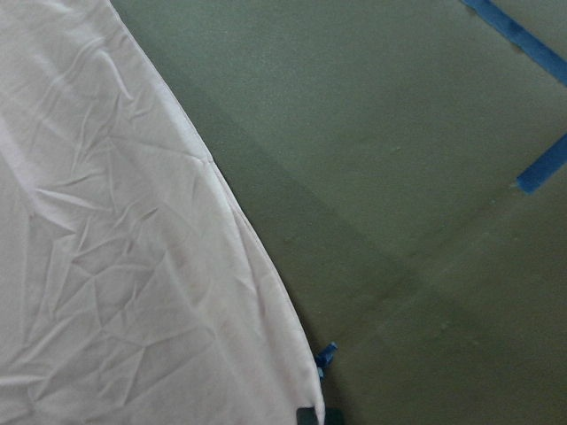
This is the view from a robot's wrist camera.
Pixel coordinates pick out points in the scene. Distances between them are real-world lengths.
Between the point at (110,181) and the point at (55,34), the distance is 11 cm.
The distance from the point at (276,30) to the point at (454,313) is 18 cm.
Of the two, the point at (454,313) and the point at (300,94), the one nearest the camera is the point at (454,313).
Relative to the camera, the point at (55,34) is deeper than the point at (524,156) by 6 cm.
Measured from the camera, the point at (110,181) is 24 cm away.
Between the point at (524,156) and the point at (492,34), the distance is 7 cm.
